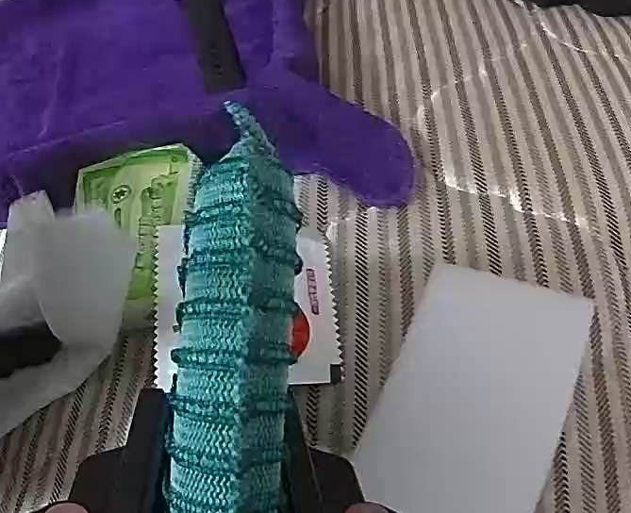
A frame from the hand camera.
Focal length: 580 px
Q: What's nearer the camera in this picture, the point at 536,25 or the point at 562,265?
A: The point at 562,265
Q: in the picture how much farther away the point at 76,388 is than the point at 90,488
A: 13.2cm
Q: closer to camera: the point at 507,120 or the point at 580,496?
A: The point at 580,496
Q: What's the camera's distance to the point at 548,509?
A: 15.0cm
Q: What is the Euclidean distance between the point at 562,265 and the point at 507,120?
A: 7.2cm
